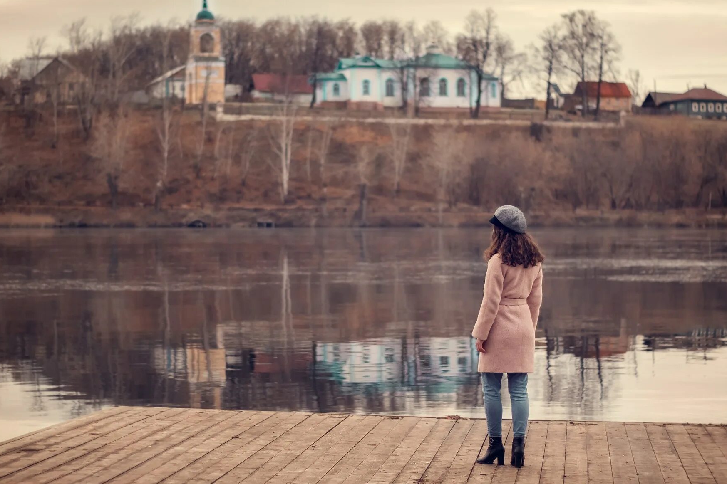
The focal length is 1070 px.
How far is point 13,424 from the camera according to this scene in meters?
10.4

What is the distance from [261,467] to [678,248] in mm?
36057

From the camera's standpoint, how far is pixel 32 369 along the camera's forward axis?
13778 mm

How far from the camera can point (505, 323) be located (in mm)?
7243

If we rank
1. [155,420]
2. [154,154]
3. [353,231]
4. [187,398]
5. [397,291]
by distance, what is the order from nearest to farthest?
[155,420], [187,398], [397,291], [353,231], [154,154]

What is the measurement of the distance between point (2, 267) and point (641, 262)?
1878cm

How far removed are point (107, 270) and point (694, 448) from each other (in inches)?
948

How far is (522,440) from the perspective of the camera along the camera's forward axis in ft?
23.1

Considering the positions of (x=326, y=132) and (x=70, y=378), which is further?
(x=326, y=132)

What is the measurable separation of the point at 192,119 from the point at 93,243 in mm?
34772

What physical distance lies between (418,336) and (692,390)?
533cm

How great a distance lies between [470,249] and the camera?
39549mm

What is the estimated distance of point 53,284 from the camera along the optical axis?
2575cm

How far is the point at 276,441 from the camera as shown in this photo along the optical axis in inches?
305

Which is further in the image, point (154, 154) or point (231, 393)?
point (154, 154)

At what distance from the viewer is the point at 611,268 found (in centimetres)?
3003

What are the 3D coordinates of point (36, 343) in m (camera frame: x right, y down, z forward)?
(-4.96, 1.54, 16.26)

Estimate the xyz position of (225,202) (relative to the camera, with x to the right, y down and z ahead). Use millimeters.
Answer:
(-8418, -2403, 65526)

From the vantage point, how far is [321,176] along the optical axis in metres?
68.6

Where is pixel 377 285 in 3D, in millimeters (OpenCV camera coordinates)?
(331, 1027, 25111)

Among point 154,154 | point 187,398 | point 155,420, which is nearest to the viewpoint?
point 155,420

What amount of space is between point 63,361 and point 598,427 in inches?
337

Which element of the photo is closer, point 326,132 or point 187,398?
point 187,398
